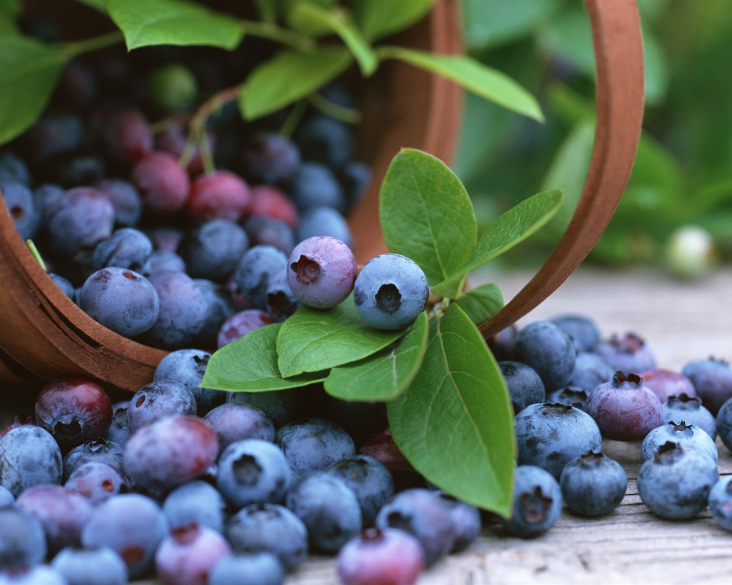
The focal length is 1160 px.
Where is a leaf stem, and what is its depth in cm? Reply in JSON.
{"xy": [278, 34], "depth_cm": 30.8}
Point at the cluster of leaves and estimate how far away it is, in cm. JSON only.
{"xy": [421, 357], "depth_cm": 19.0}
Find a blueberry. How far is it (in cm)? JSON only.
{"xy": [170, 452], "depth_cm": 18.7}
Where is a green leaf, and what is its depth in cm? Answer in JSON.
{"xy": [458, 416], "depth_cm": 19.4}
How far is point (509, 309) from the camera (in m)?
0.211
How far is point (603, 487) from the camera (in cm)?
20.1
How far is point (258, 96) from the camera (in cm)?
29.1
